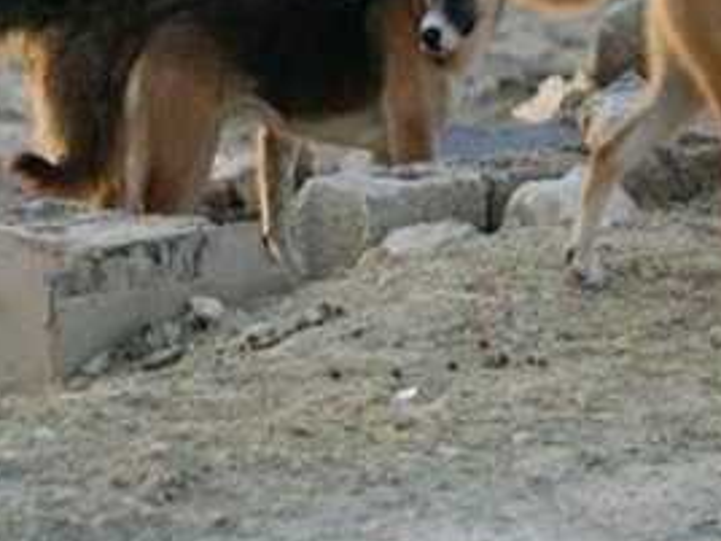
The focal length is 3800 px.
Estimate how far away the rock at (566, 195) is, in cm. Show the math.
Edge pixels: (503, 211), (637, 207)
Actual size ≈ 36.2 cm
Apparent size = √((637 - 503)² + (211 - 207)²) = 134 px
Depth = focal length · actual size / apparent size = 3800 · 36.2 / 134 = 1026.6 cm
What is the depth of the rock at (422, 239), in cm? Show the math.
Edge pixels: (376, 249), (478, 229)
Actual size ≈ 27.4 cm
Apparent size = √((478 - 376)² + (249 - 229)²) = 104 px
Depth = focal length · actual size / apparent size = 3800 · 27.4 / 104 = 1001.2 cm
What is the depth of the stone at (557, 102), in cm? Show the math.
Edge pixels: (531, 124), (581, 76)
Actual size ≈ 23.7 cm
Apparent size = √((581 - 531)² + (124 - 76)²) = 69 px
Depth = focal length · actual size / apparent size = 3800 · 23.7 / 69 = 1305.2 cm
